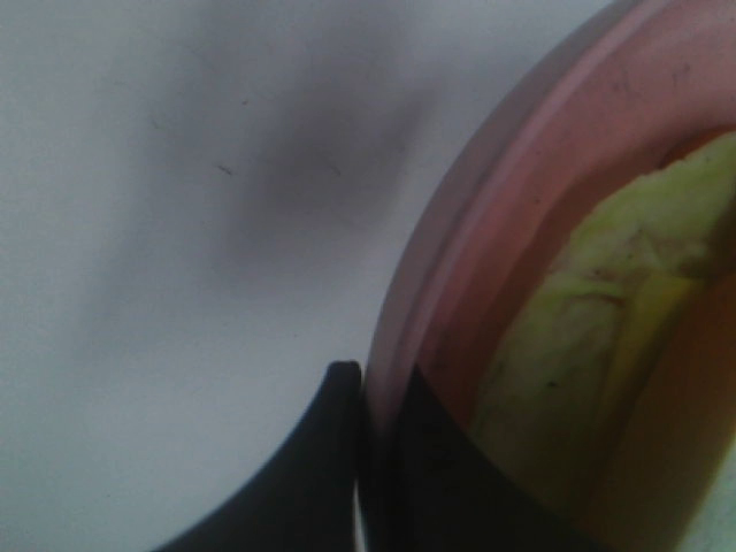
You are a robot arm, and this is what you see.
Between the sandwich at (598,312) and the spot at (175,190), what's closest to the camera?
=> sandwich at (598,312)
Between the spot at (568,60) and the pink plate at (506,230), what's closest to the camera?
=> spot at (568,60)
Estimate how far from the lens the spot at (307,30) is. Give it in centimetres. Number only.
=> 21.8
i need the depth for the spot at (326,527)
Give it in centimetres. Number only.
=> 6.3
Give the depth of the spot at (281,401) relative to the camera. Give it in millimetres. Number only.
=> 242
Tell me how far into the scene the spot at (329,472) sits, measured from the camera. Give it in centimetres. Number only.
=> 7.6
